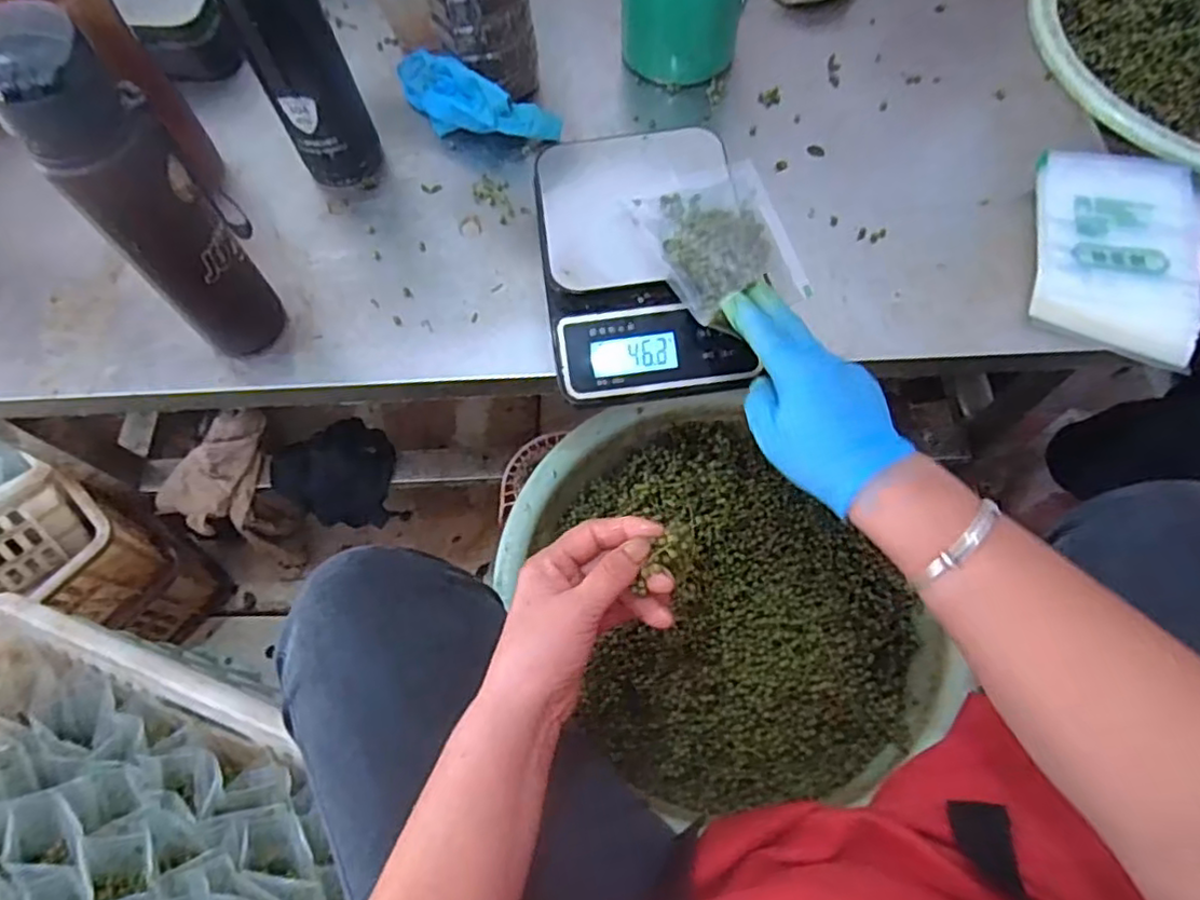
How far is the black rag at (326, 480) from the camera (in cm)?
76.0
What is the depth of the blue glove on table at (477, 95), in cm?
60.3
